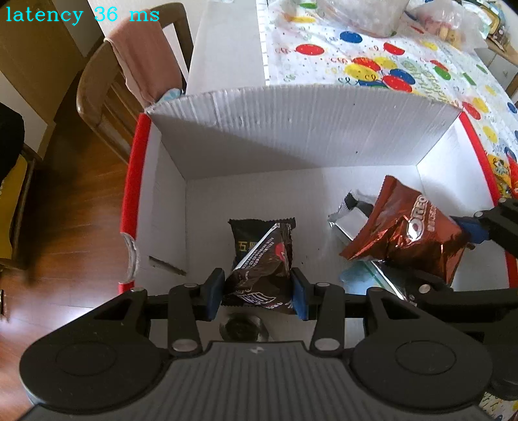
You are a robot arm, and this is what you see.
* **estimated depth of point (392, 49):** 328 mm
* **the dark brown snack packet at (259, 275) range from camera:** 129 mm
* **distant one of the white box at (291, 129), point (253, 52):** Point (253, 52)
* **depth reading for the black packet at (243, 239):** 196 mm
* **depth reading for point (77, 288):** 946 mm
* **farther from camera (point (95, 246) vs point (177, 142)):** Point (95, 246)
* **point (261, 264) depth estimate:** 133 mm
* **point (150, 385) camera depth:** 43 mm
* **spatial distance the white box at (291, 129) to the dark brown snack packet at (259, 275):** 124 mm
